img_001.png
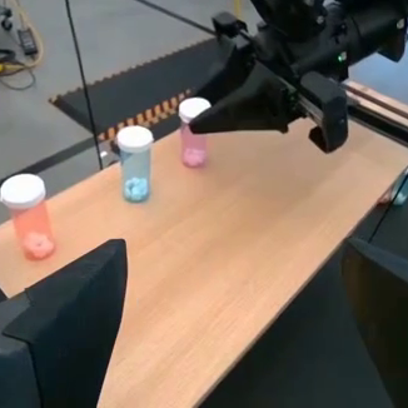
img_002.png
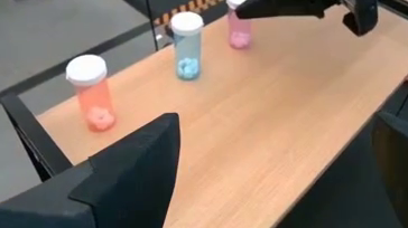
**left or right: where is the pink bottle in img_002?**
Left.

